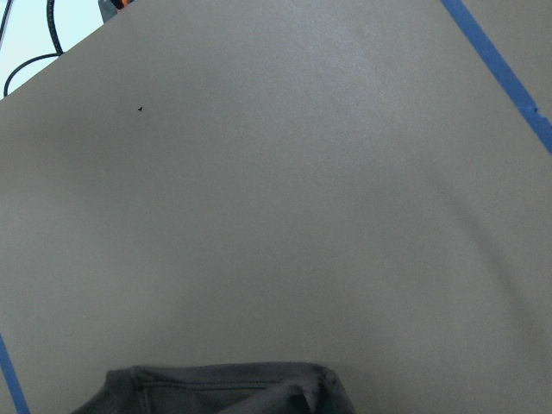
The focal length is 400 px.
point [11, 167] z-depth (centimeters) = 32
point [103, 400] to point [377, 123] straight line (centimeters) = 27
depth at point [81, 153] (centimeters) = 30
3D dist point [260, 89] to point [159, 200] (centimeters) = 11
